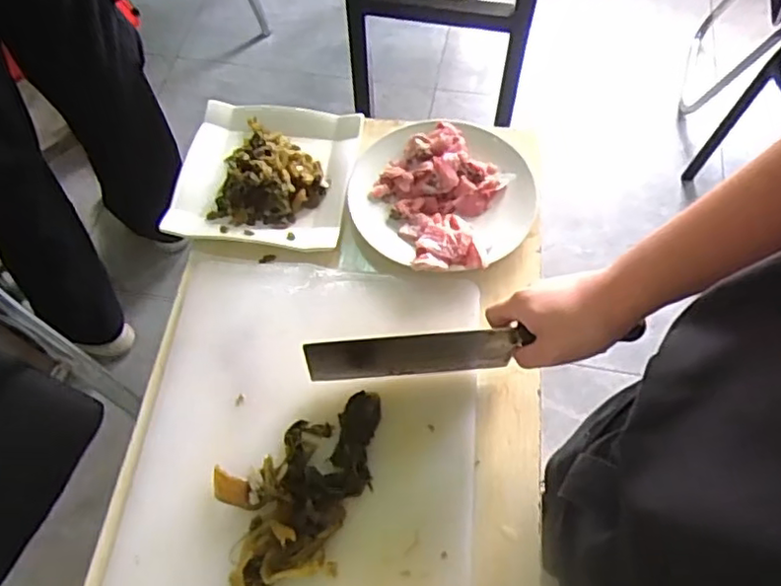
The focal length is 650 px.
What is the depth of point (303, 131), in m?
0.74
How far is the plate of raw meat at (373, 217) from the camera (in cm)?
73.4
